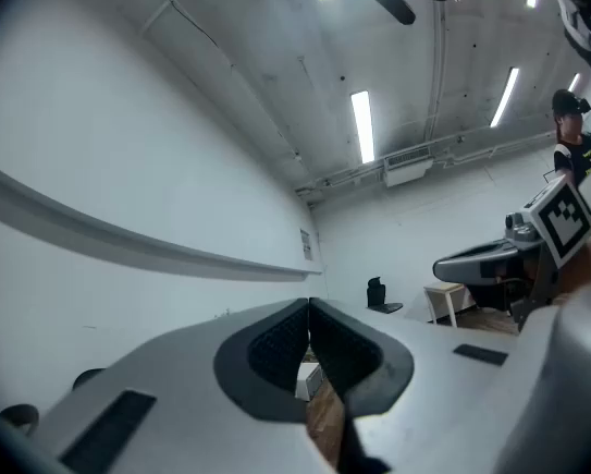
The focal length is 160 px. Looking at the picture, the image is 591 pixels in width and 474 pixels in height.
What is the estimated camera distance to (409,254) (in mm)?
2816

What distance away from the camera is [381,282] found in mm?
2924

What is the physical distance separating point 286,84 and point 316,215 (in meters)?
2.780

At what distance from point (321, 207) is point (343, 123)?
205.0cm

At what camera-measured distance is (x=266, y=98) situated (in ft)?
5.203

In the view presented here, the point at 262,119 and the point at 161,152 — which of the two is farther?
the point at 262,119

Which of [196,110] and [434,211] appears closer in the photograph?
[196,110]

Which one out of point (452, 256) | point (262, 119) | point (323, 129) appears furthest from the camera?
point (323, 129)

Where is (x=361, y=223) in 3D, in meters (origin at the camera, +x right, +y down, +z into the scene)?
(1.436, -0.269, 3.374)

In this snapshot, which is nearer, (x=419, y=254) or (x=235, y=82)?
(x=235, y=82)

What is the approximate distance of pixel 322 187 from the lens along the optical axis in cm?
329.5

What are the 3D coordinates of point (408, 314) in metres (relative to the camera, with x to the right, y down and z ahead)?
(2.078, 1.497, 2.568)

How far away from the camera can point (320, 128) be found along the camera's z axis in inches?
84.02

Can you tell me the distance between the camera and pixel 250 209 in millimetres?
1723

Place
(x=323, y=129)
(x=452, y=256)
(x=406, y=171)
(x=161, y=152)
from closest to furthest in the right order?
(x=452, y=256) → (x=161, y=152) → (x=323, y=129) → (x=406, y=171)

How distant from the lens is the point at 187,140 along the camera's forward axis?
1.085 m

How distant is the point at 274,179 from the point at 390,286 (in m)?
2.870

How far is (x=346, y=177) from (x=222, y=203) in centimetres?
258.7

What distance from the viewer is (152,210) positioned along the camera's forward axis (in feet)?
2.567

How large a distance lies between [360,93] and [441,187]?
118.24 inches

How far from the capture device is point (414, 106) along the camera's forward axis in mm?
1739

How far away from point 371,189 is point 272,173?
7.699 feet

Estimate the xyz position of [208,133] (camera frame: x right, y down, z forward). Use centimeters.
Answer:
(-86.6, -98.7, 131.9)
